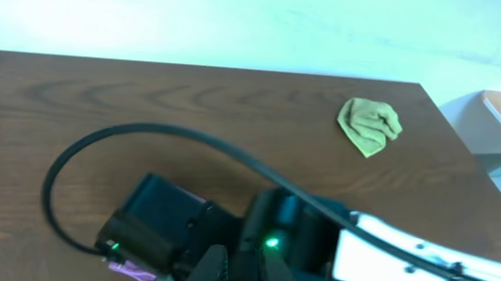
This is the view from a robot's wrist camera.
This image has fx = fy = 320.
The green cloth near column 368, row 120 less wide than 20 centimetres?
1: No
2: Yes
2
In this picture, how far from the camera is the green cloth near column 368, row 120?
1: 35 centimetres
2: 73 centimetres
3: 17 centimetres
2
